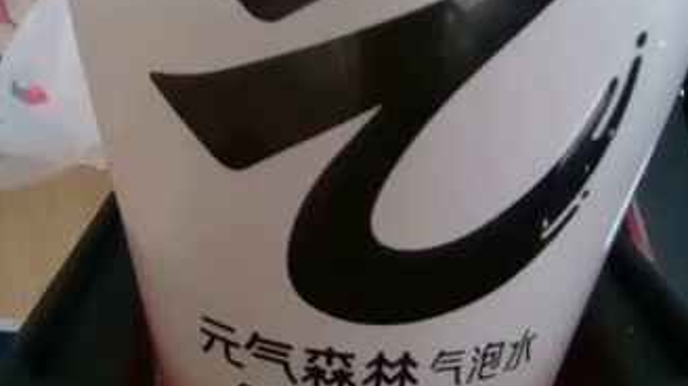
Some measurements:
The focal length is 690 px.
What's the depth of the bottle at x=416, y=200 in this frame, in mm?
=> About 65 mm from the camera.
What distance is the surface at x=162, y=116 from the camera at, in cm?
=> 6.5 cm or so.
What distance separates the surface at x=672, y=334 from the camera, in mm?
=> The depth is 87 mm.
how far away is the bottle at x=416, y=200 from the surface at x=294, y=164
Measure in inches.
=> 0.5 in
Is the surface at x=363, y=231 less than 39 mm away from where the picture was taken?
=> no
